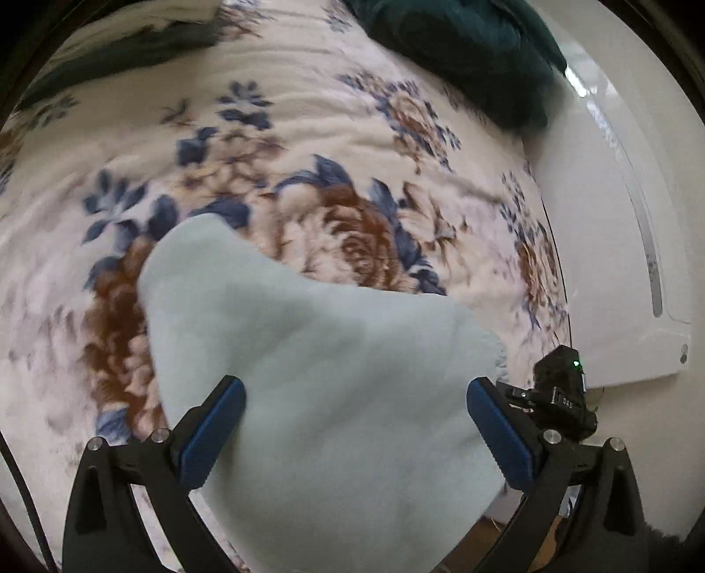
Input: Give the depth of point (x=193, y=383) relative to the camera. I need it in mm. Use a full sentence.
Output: The camera depth at point (x=193, y=383) is 96 mm.
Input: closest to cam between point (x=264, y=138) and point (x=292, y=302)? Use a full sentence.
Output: Between point (x=264, y=138) and point (x=292, y=302), the one closer to the camera is point (x=292, y=302).
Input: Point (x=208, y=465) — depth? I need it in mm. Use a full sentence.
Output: The image puts point (x=208, y=465) at a depth of 69 mm.
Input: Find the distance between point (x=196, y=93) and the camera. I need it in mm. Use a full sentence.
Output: Point (x=196, y=93) lies at roughly 178 mm from the camera.
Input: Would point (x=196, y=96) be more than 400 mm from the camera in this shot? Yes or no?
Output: No
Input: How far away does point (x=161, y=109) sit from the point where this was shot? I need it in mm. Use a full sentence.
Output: The range from the camera to point (x=161, y=109) is 159 mm.
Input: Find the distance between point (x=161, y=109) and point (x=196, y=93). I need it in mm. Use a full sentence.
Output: In the real scene, point (x=161, y=109) and point (x=196, y=93) are separated by 41 mm, point to point.
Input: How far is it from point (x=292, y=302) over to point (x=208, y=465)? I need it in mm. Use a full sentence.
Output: Point (x=208, y=465) lies at a distance from point (x=292, y=302) of about 75 mm.
